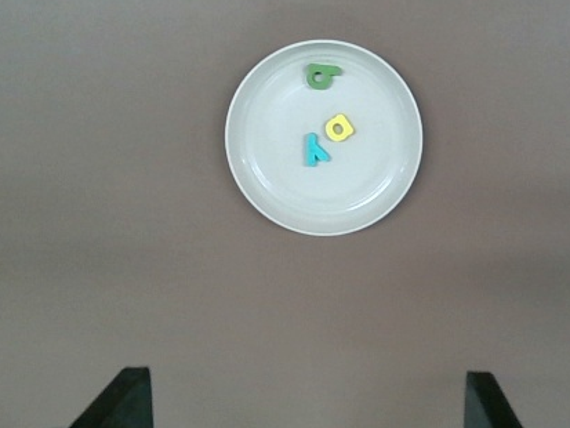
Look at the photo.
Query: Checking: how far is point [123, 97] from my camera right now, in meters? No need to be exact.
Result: 0.57
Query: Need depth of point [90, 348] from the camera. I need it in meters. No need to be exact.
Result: 0.67
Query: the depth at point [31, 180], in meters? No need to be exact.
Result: 0.61
